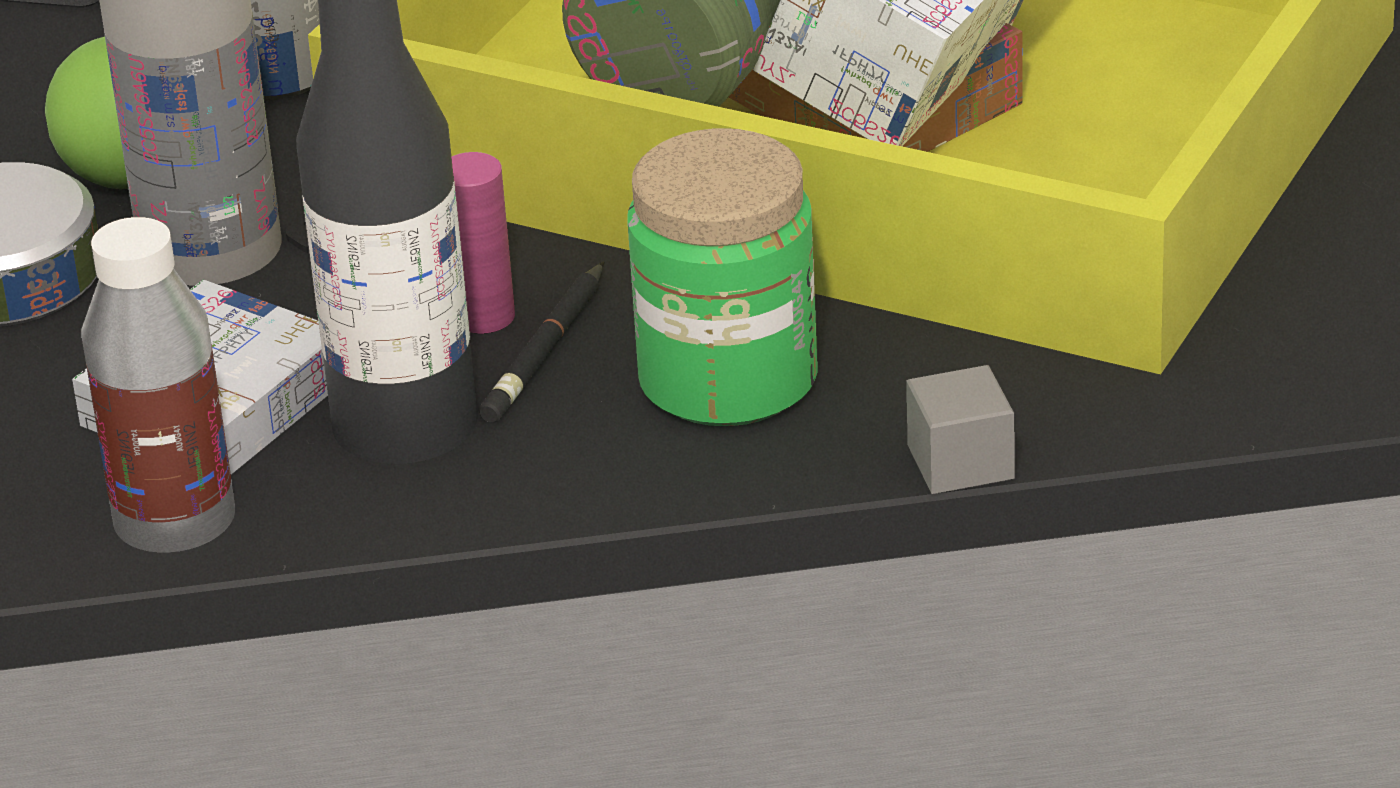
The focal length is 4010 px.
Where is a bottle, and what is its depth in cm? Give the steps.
Position in the image: (155, 394)
Edge pixels: (127, 218), (179, 550)
Size in pixels = √((179 - 127)² + (550 - 218)²) = 336 px
Real size ≈ 13.8 cm
Depth = focal length × real size / size in pixels = 4010 × 13.8 / 336 = 164.7 cm
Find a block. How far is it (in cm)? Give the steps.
Position in the image: (960, 429)
Edge pixels: (950, 372), (971, 486)
Size in pixels = √((971 - 950)² + (486 - 372)²) = 116 px
Real size ≈ 4.6 cm
Depth = focal length × real size / size in pixels = 4010 × 4.6 / 116 = 159.0 cm
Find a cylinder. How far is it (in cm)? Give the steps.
Position in the image: (483, 241)
Edge pixels: (475, 152), (493, 331)
Size in pixels = √((493 - 475)² + (331 - 152)²) = 180 px
Real size ≈ 7.9 cm
Depth = focal length × real size / size in pixels = 4010 × 7.9 / 180 = 176.0 cm
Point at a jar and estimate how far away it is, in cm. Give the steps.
Position in the image: (722, 277)
Edge pixels: (713, 129), (733, 425)
Size in pixels = √((733 - 713)² + (425 - 129)²) = 297 px
Real size ≈ 12.0 cm
Depth = focal length × real size / size in pixels = 4010 × 12.0 / 297 = 162.0 cm
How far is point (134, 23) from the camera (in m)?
1.66
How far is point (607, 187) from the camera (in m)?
1.73
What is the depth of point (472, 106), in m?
1.74
